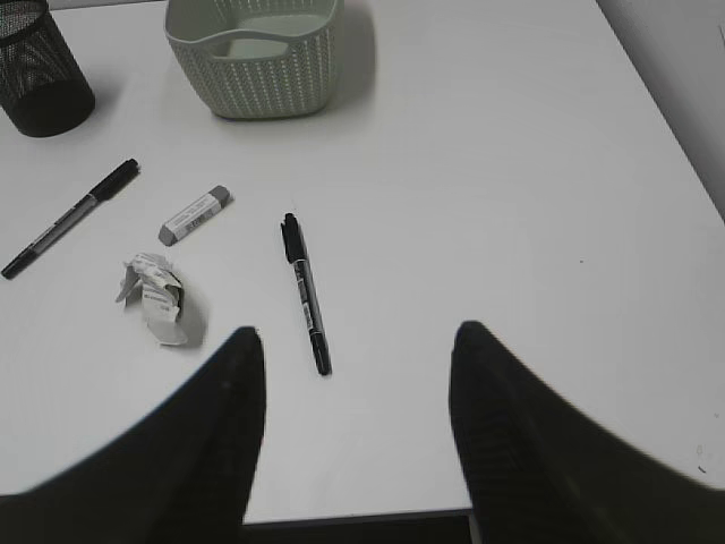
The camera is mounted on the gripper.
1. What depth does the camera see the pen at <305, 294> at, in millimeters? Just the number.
392
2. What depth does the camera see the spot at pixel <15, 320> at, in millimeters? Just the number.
405
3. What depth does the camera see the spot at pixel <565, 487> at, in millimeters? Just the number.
65
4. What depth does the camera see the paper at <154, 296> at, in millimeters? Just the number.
378
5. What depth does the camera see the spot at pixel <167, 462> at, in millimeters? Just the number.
72
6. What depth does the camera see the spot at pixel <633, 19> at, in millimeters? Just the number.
570
